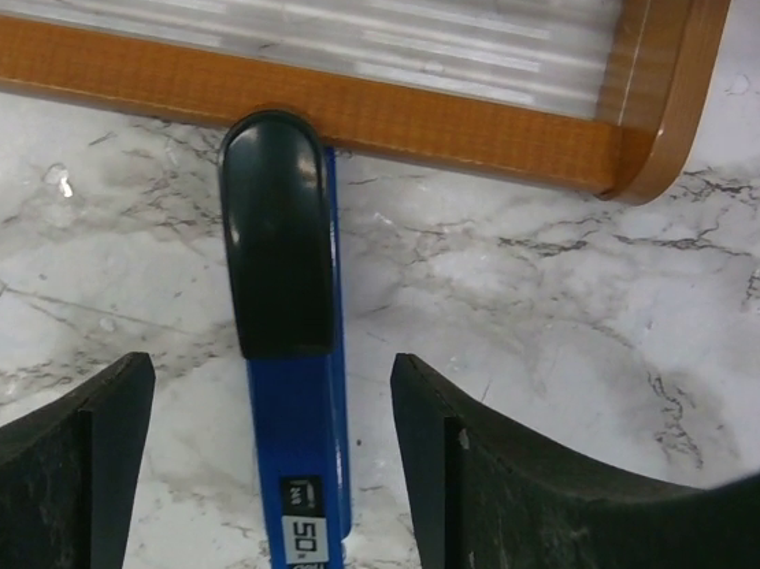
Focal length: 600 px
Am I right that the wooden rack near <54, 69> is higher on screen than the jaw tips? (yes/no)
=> Yes.
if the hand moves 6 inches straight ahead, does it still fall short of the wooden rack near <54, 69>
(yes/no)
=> No.
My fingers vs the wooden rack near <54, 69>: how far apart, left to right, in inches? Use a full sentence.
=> The sideways correction needed to align the end effector with the wooden rack near <54, 69> is 2.6 inches left.
